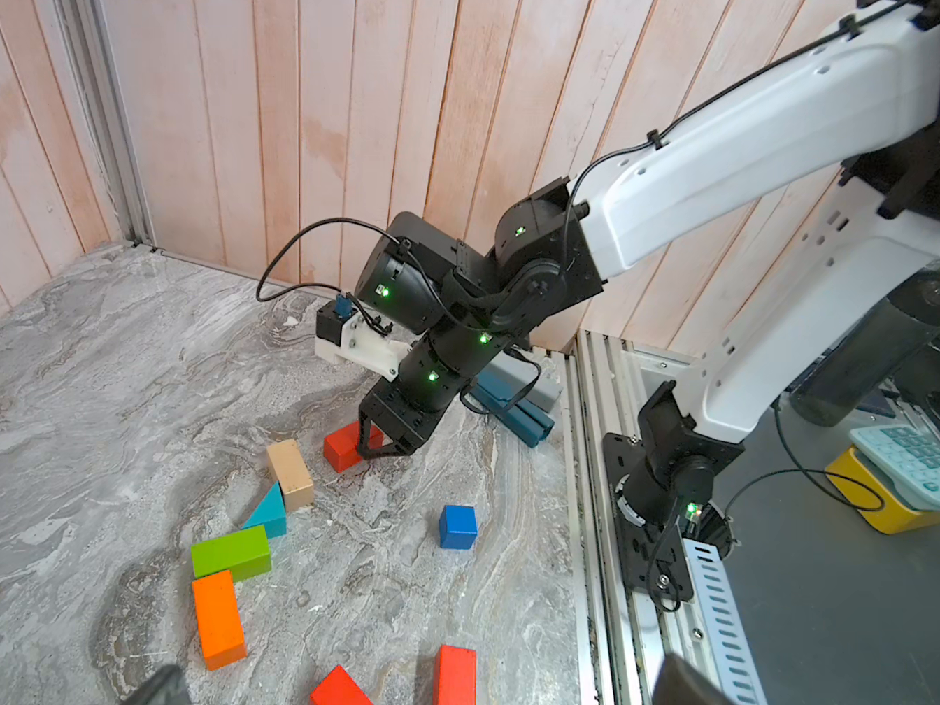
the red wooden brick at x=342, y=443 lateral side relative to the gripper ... Left
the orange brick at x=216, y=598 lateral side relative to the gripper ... Left
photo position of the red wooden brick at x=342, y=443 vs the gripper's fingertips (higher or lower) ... Higher
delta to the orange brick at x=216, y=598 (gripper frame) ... Left: 15.9 cm, down: 20.1 cm and forward: 20.4 cm
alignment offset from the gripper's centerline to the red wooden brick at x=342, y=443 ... Left: 8.2 cm and down: 16.3 cm
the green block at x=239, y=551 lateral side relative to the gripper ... Left
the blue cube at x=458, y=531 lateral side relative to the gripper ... Right
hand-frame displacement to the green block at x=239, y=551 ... Left: 15.1 cm, down: 18.8 cm and forward: 23.9 cm
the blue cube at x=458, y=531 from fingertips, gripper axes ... Right: 3.6 cm, down: 20.9 cm and forward: 28.7 cm
